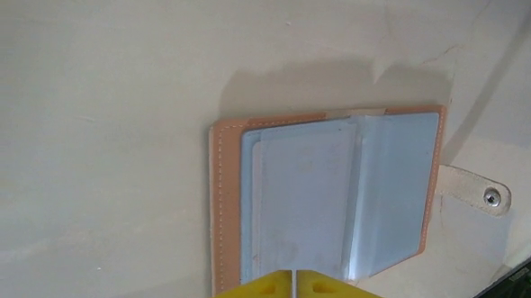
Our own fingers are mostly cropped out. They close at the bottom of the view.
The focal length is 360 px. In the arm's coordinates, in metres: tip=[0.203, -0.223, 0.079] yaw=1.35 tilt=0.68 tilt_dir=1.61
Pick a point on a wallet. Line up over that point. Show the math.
Wallet: pixel (322, 192)
Where the gripper would land: (197, 210)
Error right in the picture ≈ 0.058 m
Error up in the picture ≈ -0.003 m
Picture right, in the arm's axes = (cos(yaw), sin(yaw)) = (cos(1.35), sin(1.35)) = (0.219, 0.976)
Picture up, in the arm's axes = (-sin(yaw), cos(yaw)) = (-0.976, 0.219)
Move = error right × picture right + error up × picture up = 0.058 × (0.219, 0.976) + (-0.003) × (-0.976, 0.219) = (0.016, 0.056) m
Target = tip + move = (0.203, -0.223) + (0.016, 0.056) = (0.219, -0.167) m
Length of the move = √(0.016² + 0.056²) = 0.058 m
Lined up before moving (within 0.02 m)? 0.058 ≥ 0.02, so no
